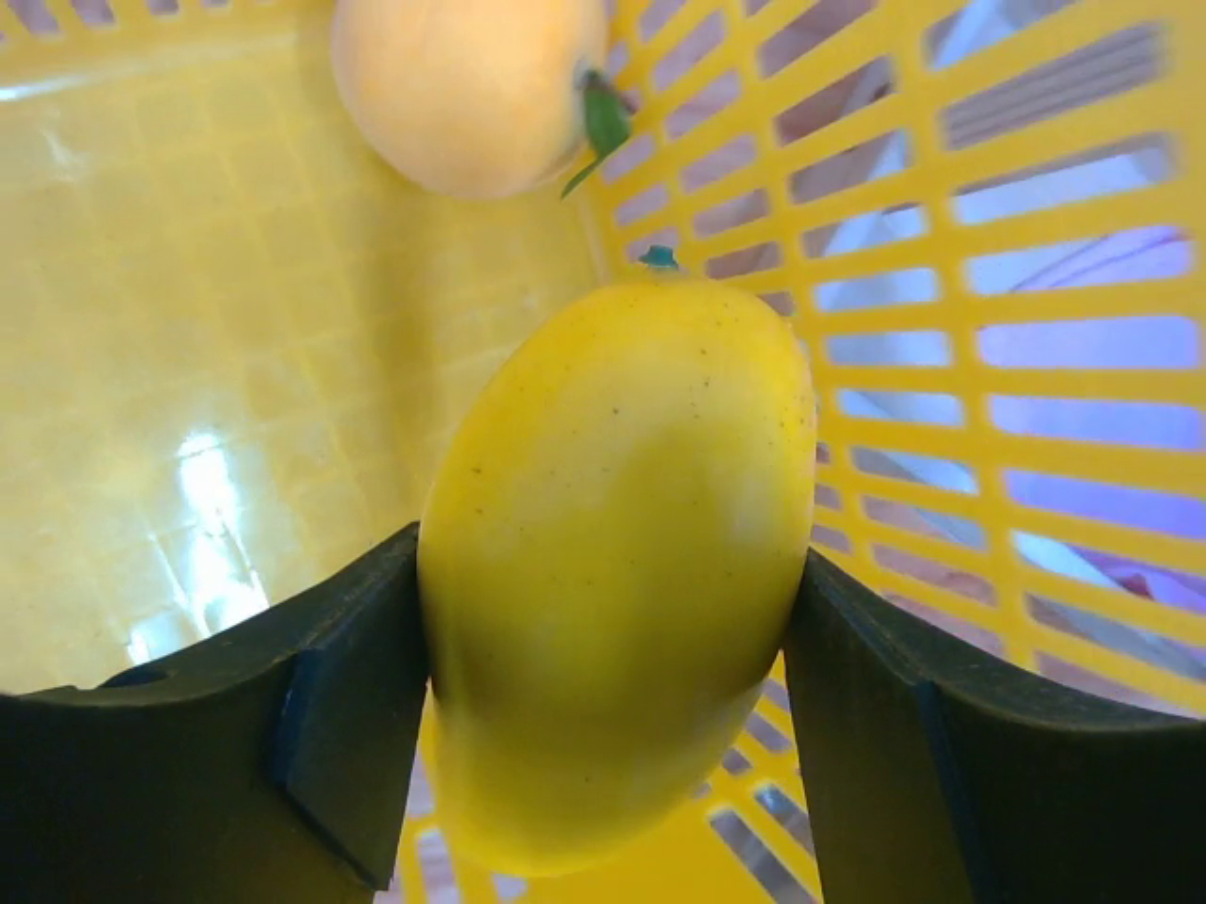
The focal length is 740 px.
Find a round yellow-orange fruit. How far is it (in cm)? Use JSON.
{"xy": [462, 89], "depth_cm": 20.0}
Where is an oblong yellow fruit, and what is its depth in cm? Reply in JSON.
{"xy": [617, 518], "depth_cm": 10.4}
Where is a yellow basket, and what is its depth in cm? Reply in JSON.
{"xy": [253, 328], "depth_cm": 25.4}
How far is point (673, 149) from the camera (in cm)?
22.9
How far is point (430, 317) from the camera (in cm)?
27.4
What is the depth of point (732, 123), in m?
0.200
